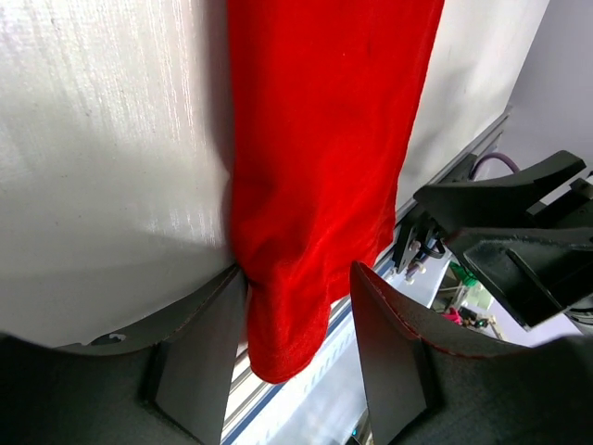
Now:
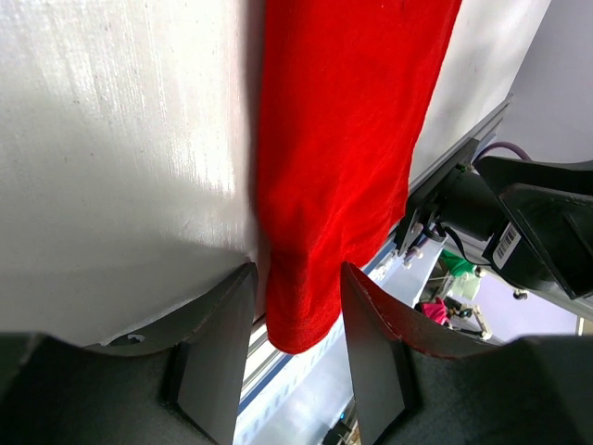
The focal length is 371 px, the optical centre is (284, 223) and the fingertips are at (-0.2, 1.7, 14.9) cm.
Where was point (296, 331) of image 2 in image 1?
[274, 359]
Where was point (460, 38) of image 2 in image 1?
[443, 67]
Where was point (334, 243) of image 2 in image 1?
[315, 272]
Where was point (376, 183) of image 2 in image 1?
[363, 209]
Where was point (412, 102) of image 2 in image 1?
[391, 134]
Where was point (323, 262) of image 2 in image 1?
[303, 291]
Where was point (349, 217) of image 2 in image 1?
[332, 246]
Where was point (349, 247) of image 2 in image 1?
[334, 275]
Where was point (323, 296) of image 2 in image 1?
[303, 324]
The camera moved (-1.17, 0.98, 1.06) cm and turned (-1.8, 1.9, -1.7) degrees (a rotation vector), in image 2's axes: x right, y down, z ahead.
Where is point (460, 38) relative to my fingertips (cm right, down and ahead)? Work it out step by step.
Match in image 1: (443, 67)
Lens distortion: small
With the camera's turn undone = (443, 67) rotated by (1.8, -1.9, 1.7) degrees = (435, 60)
Shift in x = 435 - 460 = -25 px
Pixels from centre = 435 - 284 = 151 px
Depth = (focal length · move right - pixels from centre · move ahead) / shift = (371 · (-1.17) - 151 · 1.06) / (-25) = (-434.07 - 160.06) / (-25) = -594.13 / (-25) = 23.8 cm
Right of the camera ≈ 11.5 cm
Down from the camera ≈ -11.9 cm
Offset = (right, down, depth) - fingertips = (11.5, -11.9, 23.8) - (-0.2, 1.7, 14.9) = (11.7, -13.6, 8.9) cm
Between the fingers? no
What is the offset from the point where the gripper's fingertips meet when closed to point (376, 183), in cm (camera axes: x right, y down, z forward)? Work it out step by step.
Match in image 1: (363, 209)
Lens distortion: small
With the camera's turn undone = (363, 209) rotated by (1.8, -1.9, 1.7) degrees = (351, 200)
Shift in x = 351 - 376 = -25 px
Pixels from centre = 351 - 284 = 67 px
Depth = (focal length · move right - pixels from centre · move ahead) / shift = (371 · (-1.17) - 67 · 1.06) / (-25) = (-434.07 - 71.02) / (-25) = -505.09 / (-25) = 20.2 cm
Right of the camera = (x - centre x) · depth / focal length = (376 - 284) · 20.2 / 371 = 5.0 cm
Down from the camera = (y - centre y) · depth / focal length = (183 - 223) · 20.2 / 371 = -2.2 cm
Offset = (right, down, depth) - fingertips = (5.0, -2.2, 20.2) - (-0.2, 1.7, 14.9) = (5.2, -3.9, 5.3) cm
Between the fingers? no
